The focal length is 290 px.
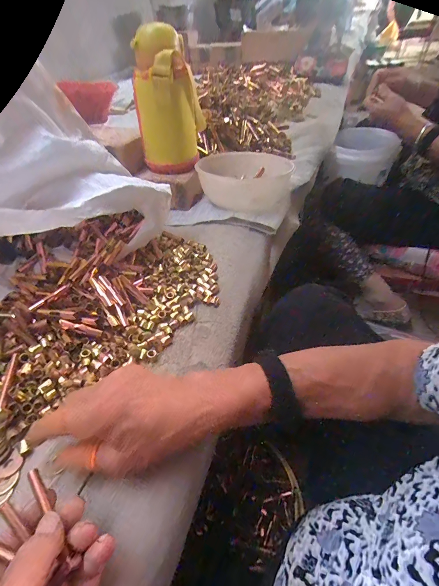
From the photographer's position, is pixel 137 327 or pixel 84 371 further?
pixel 137 327

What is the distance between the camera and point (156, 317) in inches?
13.37

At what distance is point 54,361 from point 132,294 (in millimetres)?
108

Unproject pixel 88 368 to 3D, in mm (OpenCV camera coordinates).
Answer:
(-131, 76, 290)

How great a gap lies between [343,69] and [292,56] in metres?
0.145

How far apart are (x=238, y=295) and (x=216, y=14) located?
165.8 centimetres

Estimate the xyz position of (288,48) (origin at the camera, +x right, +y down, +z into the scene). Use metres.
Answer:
(0.186, -0.658, 0.780)

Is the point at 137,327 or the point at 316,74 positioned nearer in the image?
the point at 137,327

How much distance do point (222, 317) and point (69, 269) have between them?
0.684 feet

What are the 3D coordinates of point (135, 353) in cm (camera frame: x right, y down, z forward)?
(-9.0, 6.5, 30.9)

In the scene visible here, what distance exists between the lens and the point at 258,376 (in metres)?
0.255

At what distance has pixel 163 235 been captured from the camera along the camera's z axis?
451 mm

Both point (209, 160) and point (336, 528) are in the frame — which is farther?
point (209, 160)

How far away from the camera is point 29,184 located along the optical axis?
0.360 metres

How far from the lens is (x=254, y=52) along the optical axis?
34.63 inches

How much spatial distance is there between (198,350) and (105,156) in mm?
292

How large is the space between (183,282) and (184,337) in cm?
7.9

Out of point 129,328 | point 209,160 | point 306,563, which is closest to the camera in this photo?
point 306,563

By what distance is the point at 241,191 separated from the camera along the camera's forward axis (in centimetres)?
44.4

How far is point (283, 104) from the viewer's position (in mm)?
750

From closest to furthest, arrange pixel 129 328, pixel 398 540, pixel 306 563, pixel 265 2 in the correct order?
pixel 398 540
pixel 306 563
pixel 129 328
pixel 265 2

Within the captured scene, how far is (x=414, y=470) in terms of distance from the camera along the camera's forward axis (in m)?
0.257

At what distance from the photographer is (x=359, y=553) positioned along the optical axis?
0.763ft
